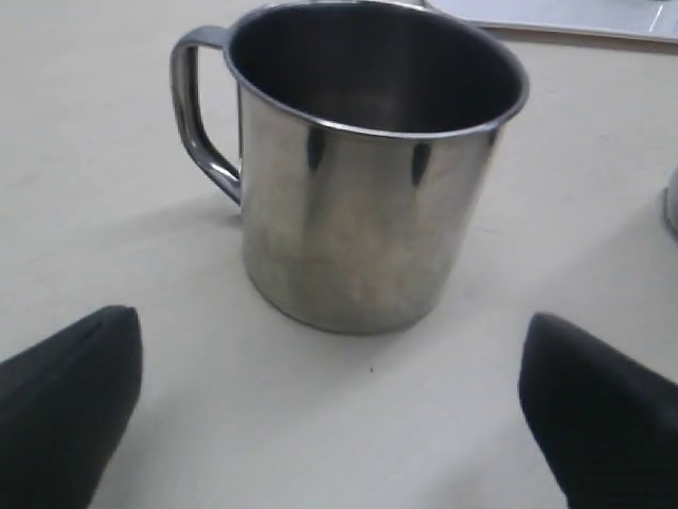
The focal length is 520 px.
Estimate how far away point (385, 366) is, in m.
0.162
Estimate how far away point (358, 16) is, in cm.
17.5
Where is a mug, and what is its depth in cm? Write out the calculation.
Position in the image: (375, 105)
Opposite edges: (172, 78), (471, 211)
Apparent size = √((471 − 172)² + (211 − 78)²) = 327 px
Real size ≈ 11.0 cm
Distance = focal length × real size ÷ apparent size = 520 × 11.0 ÷ 327 = 17.5 cm
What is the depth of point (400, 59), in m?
0.178
